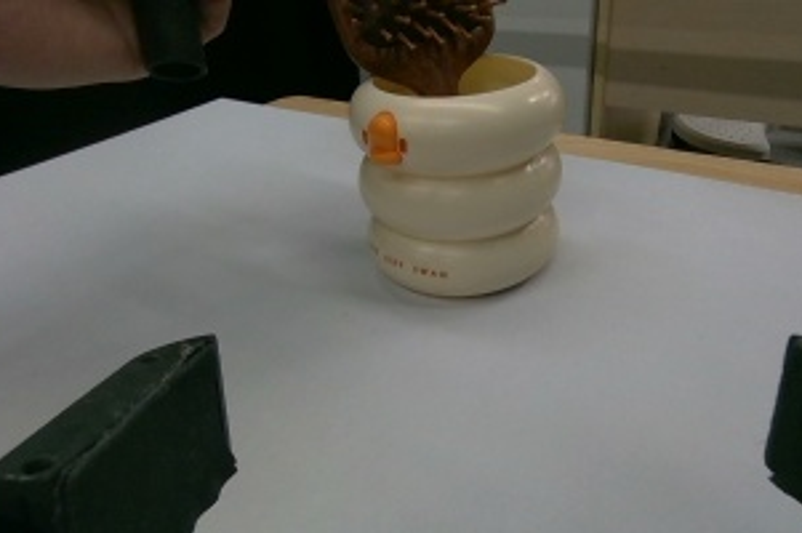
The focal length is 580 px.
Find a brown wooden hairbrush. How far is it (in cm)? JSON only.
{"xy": [414, 41], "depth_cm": 26.9}
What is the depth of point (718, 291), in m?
0.288
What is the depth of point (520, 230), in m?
0.284
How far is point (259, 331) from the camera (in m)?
0.288
